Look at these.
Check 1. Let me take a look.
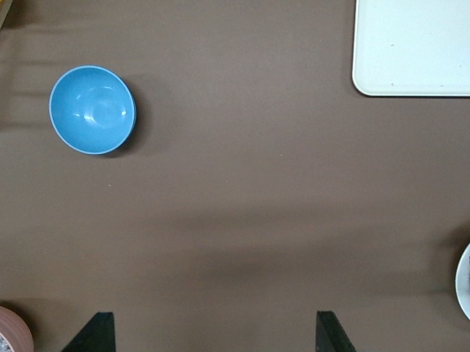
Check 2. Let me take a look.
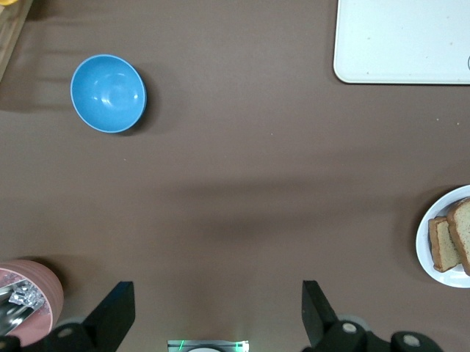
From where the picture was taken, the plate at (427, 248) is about 585 millimetres away.
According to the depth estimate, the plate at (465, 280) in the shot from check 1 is 570 millimetres from the camera.
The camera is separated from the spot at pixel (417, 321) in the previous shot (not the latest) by 602 millimetres.
